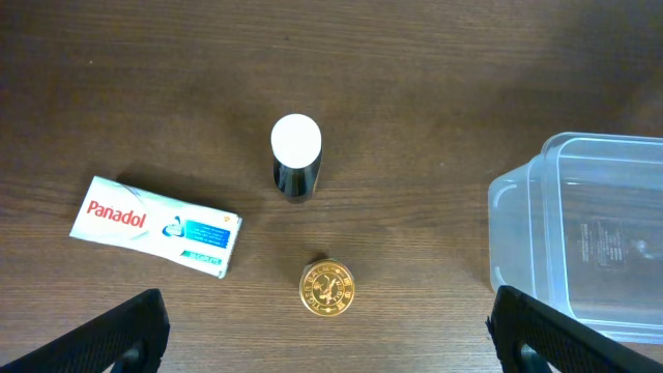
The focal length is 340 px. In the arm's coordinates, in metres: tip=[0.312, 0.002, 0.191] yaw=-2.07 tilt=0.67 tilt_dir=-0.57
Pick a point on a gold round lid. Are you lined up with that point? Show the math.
Gold round lid: at (327, 281)
Spot straight below the gripper: (318, 278)
Error right in the image ≈ 0.008 m
Error up in the image ≈ -0.002 m
Image right, in the arm's axes = (cos(yaw), sin(yaw)) = (cos(-2.07), sin(-2.07)) = (-0.479, -0.878)
Image up, in the arm's axes = (-sin(yaw), cos(yaw)) = (0.878, -0.479)
Move = error right * image right + error up * image up = 0.008 * (-0.479, -0.878) + (-0.002) * (0.878, -0.479) = (-0.006, -0.006) m
New position = tip + move = (0.312, 0.002) + (-0.006, -0.006) = (0.306, -0.004) m
Distance to move = sqrt((-0.006)^2 + (-0.006)^2) = 0.008 m
Lined up (within 0.02 m)? 0.008 < 0.02, so yes
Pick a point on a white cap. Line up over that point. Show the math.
White cap: at (295, 131)
Spot straight below the gripper: (318, 278)
Error right in the image ≈ -0.016 m
Error up in the image ≈ 0.088 m
Image right, in the arm's axes = (cos(yaw), sin(yaw)) = (cos(-2.07), sin(-2.07)) = (-0.479, -0.878)
Image up, in the arm's axes = (-sin(yaw), cos(yaw)) = (0.878, -0.479)
Move = error right * image right + error up * image up = -0.016 * (-0.479, -0.878) + 0.088 * (0.878, -0.479) = (0.085, -0.028) m
New position = tip + move = (0.312, 0.002) + (0.085, -0.028) = (0.397, -0.026) m
Distance to move = sqrt(0.085^2 + (-0.028)^2) = 0.089 m
Lined up before the move (within 0.02 m)? 0.089 >= 0.02, so no
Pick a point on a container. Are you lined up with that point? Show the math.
Container: at (576, 202)
Spot straight below the gripper: (318, 278)
Error right in the image ≈ 0.251 m
Error up in the image ≈ 0.070 m
Image right, in the arm's axes = (cos(yaw), sin(yaw)) = (cos(-2.07), sin(-2.07)) = (-0.479, -0.878)
Image up, in the arm's axes = (-sin(yaw), cos(yaw)) = (0.878, -0.479)
Move = error right * image right + error up * image up = 0.251 * (-0.479, -0.878) + 0.070 * (0.878, -0.479) = (-0.059, -0.254) m
New position = tip + move = (0.312, 0.002) + (-0.059, -0.254) = (0.253, -0.252) m
Distance to move = sqrt((-0.059)^2 + (-0.254)^2) = 0.261 m
Lined up (within 0.02 m)? 0.261 >= 0.02, so no
